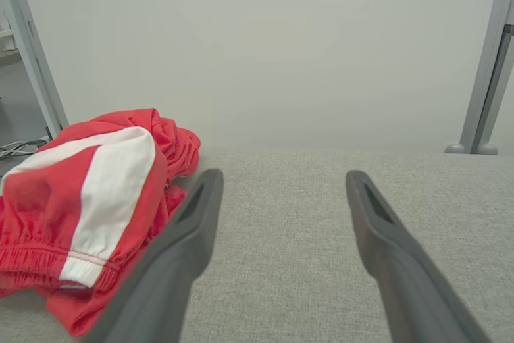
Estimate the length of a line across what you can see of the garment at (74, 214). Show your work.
True size ≈ 17.8 cm
Edges: (19, 290), (153, 108)
Size in pixels = √((153 − 19)² + (290 − 108)²) = 226 px
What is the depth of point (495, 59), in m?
0.61
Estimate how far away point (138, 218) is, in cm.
21.5
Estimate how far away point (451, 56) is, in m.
0.61
